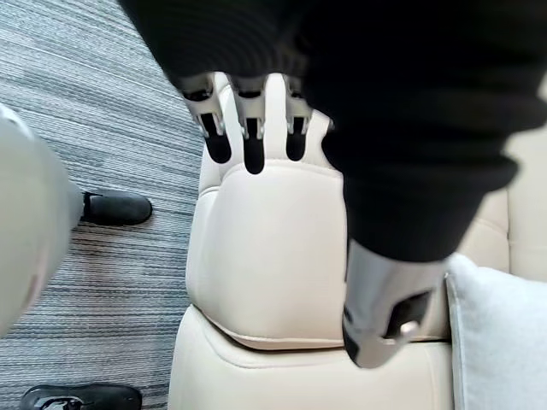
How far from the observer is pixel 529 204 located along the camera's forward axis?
54.0 cm

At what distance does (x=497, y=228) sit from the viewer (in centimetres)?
46.5

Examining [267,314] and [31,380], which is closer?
[267,314]

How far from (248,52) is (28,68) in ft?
2.30

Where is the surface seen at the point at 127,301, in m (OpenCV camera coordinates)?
(-0.321, 0.187, 0.546)

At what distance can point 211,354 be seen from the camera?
302 millimetres

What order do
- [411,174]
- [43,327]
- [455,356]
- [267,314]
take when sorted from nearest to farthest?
[411,174] → [267,314] → [455,356] → [43,327]

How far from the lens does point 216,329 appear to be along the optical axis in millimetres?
309

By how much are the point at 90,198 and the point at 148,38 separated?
572 mm

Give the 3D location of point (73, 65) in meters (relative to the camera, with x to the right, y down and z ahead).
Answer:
(-0.428, -0.306, 0.537)

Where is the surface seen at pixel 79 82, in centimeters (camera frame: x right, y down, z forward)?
(-41.4, -26.9, 53.5)

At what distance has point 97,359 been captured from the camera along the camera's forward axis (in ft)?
1.68

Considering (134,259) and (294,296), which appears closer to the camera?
(294,296)

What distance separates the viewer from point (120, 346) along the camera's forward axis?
20.93 inches

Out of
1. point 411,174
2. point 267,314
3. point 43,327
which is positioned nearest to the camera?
point 411,174

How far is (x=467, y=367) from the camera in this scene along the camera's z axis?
35.1 cm

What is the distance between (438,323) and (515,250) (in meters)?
0.31

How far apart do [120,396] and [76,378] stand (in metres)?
0.09

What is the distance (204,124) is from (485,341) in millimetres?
428

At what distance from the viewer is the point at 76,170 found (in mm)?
507

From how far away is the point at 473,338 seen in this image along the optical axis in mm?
350

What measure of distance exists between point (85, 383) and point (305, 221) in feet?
1.81

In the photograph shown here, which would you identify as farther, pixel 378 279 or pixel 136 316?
pixel 136 316
